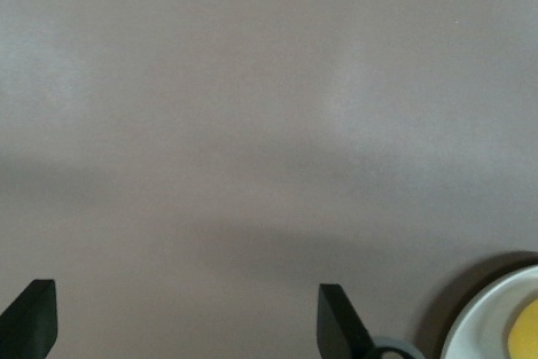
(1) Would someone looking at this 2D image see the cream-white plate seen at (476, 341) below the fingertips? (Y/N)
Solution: Y
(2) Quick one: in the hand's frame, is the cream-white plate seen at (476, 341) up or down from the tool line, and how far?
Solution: down: 0.114 m
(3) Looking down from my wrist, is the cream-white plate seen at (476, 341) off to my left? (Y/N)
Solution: N
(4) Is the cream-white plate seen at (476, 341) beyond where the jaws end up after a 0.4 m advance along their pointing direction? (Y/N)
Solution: N
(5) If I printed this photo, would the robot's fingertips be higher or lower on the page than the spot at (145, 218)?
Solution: lower
